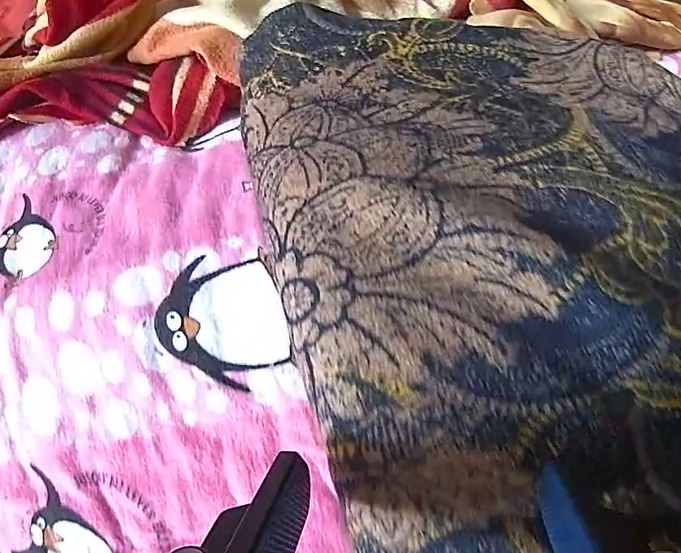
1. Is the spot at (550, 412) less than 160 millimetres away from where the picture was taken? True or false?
True
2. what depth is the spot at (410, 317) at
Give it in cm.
12.1 centimetres from the camera.
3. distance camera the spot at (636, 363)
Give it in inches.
It's about 4.3 inches away.
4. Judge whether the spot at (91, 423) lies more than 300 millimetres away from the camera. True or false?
False
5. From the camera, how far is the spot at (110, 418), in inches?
Its depth is about 6.2 inches.
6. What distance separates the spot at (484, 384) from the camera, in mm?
112 millimetres or so.
